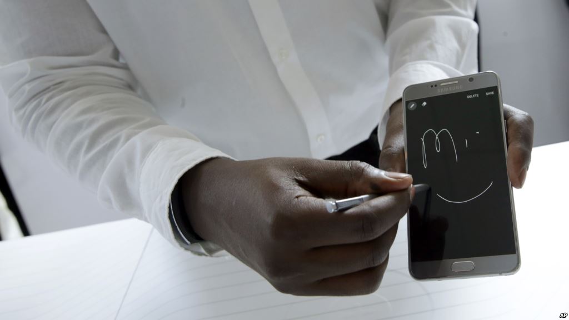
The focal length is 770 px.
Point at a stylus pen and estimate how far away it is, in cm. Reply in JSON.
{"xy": [360, 200], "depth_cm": 52.9}
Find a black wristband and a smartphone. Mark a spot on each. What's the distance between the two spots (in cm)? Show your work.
Black wristband: at (181, 218), depth ≈ 60.3 cm
Smartphone: at (459, 179), depth ≈ 62.3 cm
Difference in the image plane ≈ 22.4 cm
Depth difference = 62.3 − 60.3 = 2.0 cm
Total distance = √(difference in the image plane² + depth difference²) = √(22.4² + 2.0²) = 22.5 cm
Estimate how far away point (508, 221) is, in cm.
59.8
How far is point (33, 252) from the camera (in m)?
0.81
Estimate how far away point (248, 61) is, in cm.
76.9
